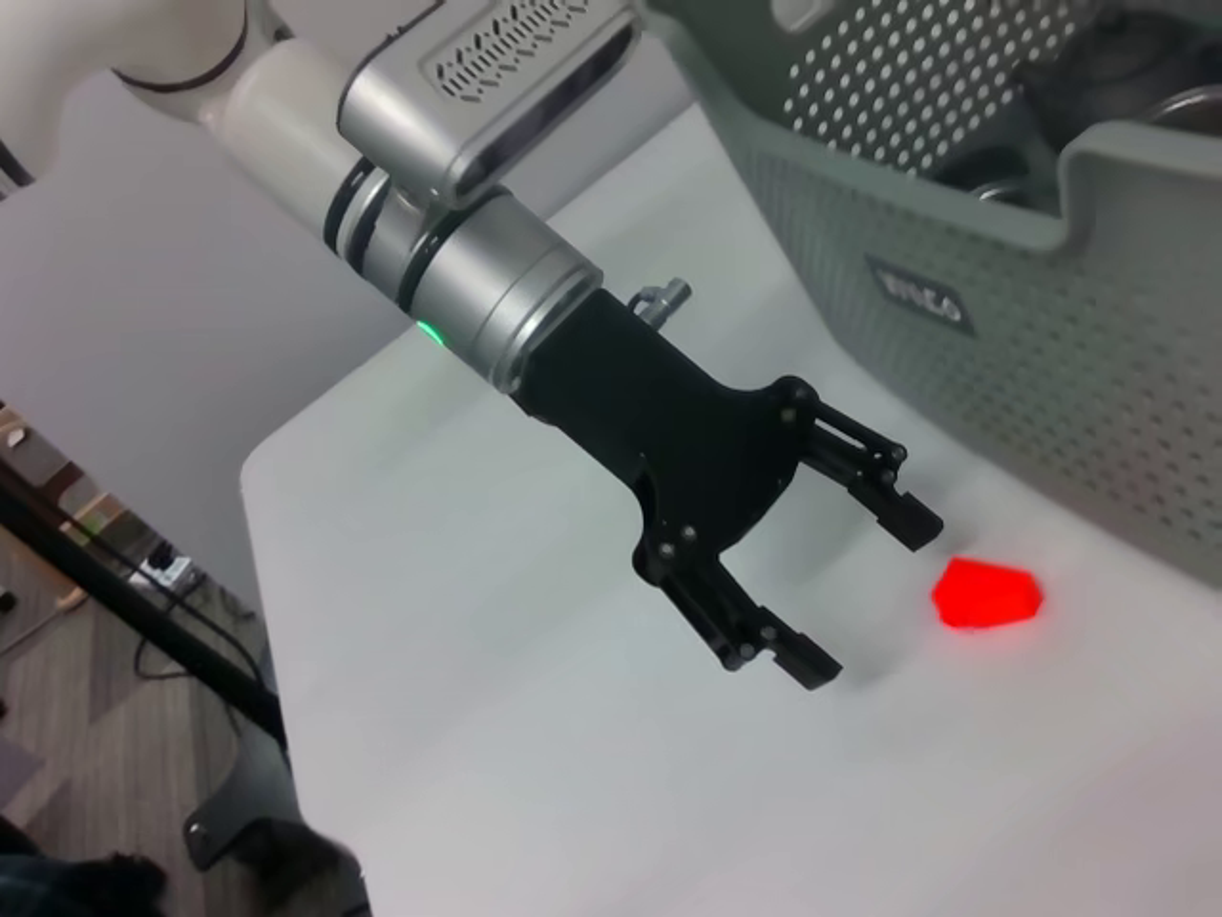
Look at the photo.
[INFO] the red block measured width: 0.024 metres
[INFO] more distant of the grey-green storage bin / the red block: The red block
